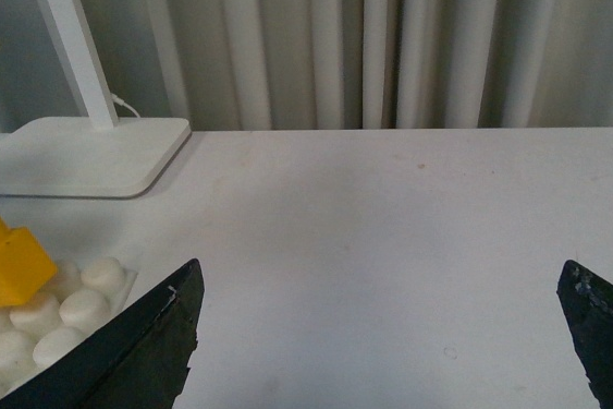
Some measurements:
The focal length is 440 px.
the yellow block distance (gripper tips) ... 26.4 cm
